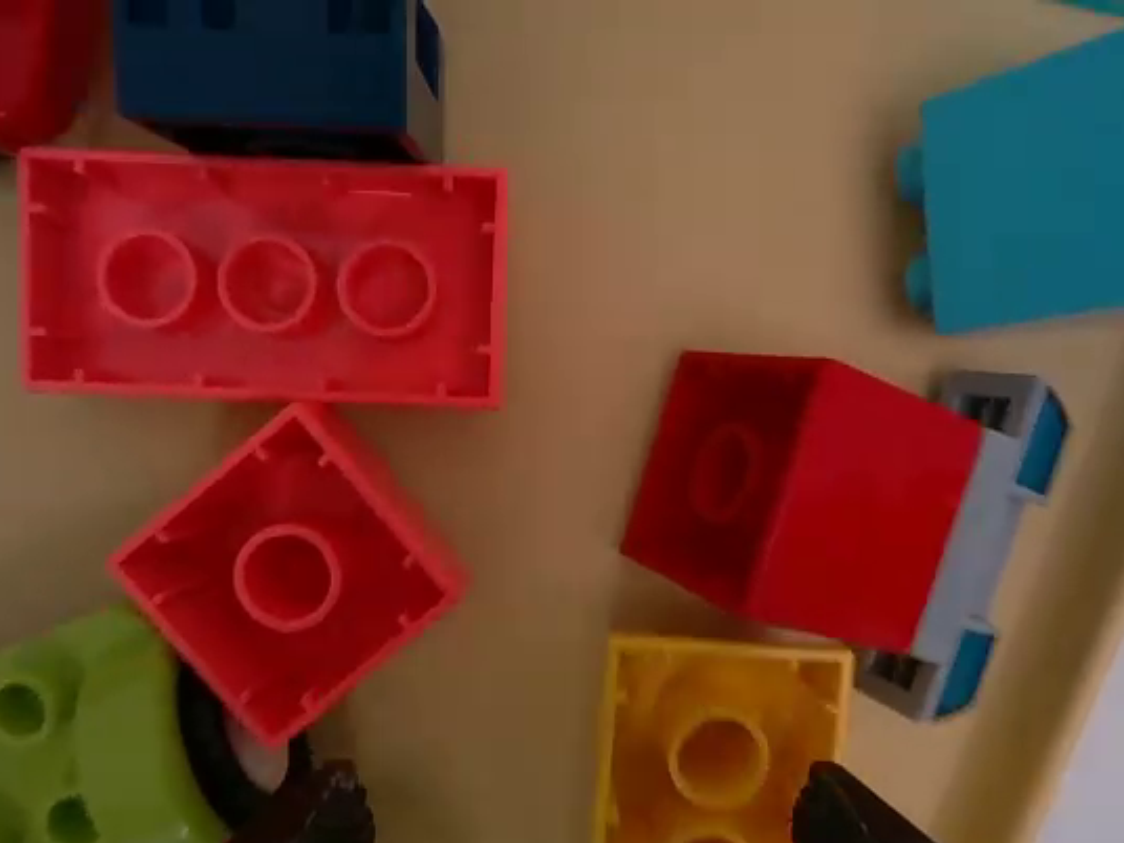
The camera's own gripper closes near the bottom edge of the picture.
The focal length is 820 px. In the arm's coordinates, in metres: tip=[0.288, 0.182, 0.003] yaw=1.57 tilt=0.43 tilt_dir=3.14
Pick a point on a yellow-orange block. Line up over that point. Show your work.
Yellow-orange block: at (714, 732)
Where the gripper would land: (579, 725)
Error right in the picture ~ 0.018 m
Error up in the picture ~ 0.004 m
Picture right, in the arm's axes = (cos(yaw), sin(yaw)) = (cos(1.57), sin(1.57)) = (0.001, 1.000)
Picture up, in the arm's axes = (-sin(yaw), cos(yaw)) = (-1.000, 0.001)
Move = error right * picture right + error up * picture up = 0.018 * (0.001, 1.000) + 0.004 * (-1.000, 0.001) = (-0.004, 0.018) m
Goal = tip + move = (0.288, 0.182) + (-0.004, 0.018) = (0.284, 0.200) m
Distance to move = sqrt((-0.004)**2 + 0.018**2) = 0.018 m
Lined up before the move (within 0.02 m)? 0.018 < 0.02, so yes
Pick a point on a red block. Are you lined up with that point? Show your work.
Red block: at (191, 277)
Where the gripper would land: (579, 725)
Error right in the picture ~ -0.050 m
Error up in the picture ~ 0.065 m
Picture right, in the arm's axes = (cos(yaw), sin(yaw)) = (cos(1.57), sin(1.57)) = (0.001, 1.000)
Picture up, in the arm's axes = (-sin(yaw), cos(yaw)) = (-1.000, 0.001)
Move = error right * picture right + error up * picture up = -0.050 * (0.001, 1.000) + 0.065 * (-1.000, 0.001) = (-0.065, -0.050) m
Goal = tip + move = (0.288, 0.182) + (-0.065, -0.050) = (0.223, 0.132) m
Distance to move = sqrt((-0.065)**2 + (-0.050)**2) = 0.082 m
Lined up (within 0.02 m)? 0.082 >= 0.02, so no
